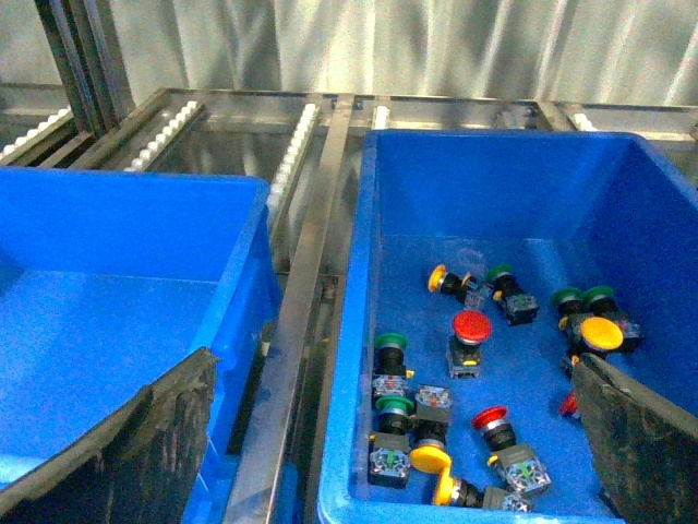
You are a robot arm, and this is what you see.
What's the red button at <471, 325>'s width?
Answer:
The width across the red button at <471, 325> works out to 1.7 inches.
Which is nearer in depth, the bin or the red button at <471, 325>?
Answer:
Of the bin and the red button at <471, 325>, nearest the camera position is the bin.
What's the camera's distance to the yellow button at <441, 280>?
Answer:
Along the camera's viewing axis, the yellow button at <441, 280> is 23.3 inches out.
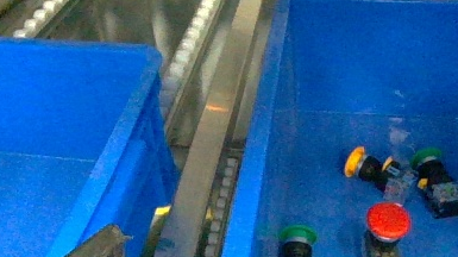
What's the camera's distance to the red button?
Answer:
Along the camera's viewing axis, the red button is 17.7 inches out.
